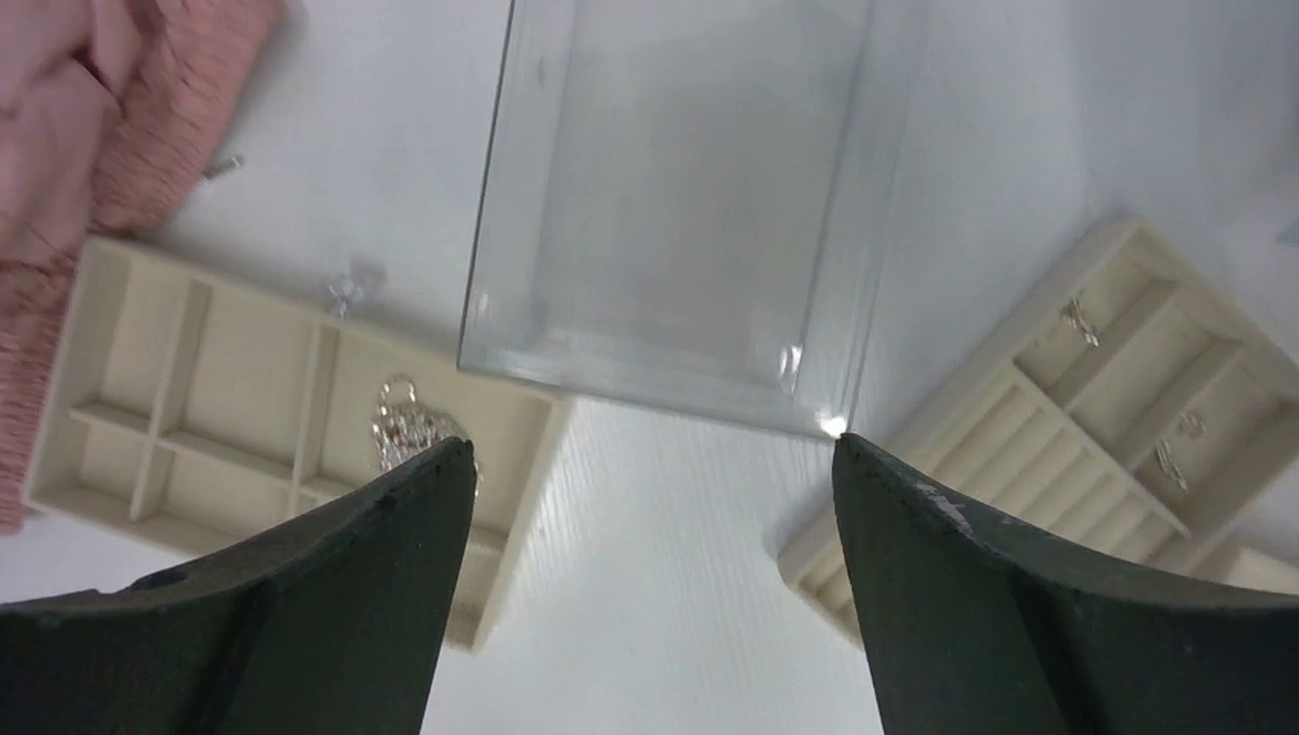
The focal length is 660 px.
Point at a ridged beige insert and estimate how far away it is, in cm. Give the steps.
Position in the image: (1034, 435)
Endpoints: (1002, 323), (1229, 532)
Size in pixels = sqrt((1229 - 1002)^2 + (532 - 323)^2) = 309 px
Real size ≈ 15.6 cm
Distance = focal length * real size / size in pixels = 660 * 15.6 / 309 = 33.3 cm
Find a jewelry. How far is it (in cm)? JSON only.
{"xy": [408, 427], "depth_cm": 32.6}
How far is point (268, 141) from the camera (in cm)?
31.4
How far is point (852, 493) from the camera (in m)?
0.132
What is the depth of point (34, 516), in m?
0.335
